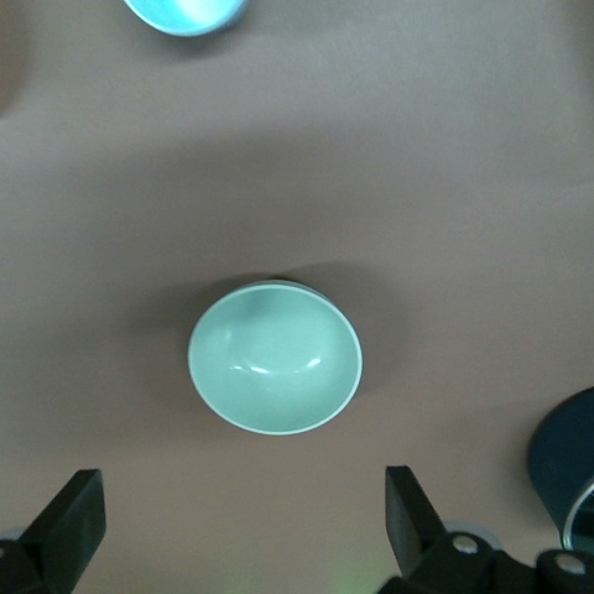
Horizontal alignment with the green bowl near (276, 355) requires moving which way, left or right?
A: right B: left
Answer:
A: right
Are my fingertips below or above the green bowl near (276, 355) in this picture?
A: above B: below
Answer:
B: below
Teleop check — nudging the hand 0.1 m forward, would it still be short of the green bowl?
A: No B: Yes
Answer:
B: Yes
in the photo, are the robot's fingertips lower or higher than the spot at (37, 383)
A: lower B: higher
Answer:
A: lower
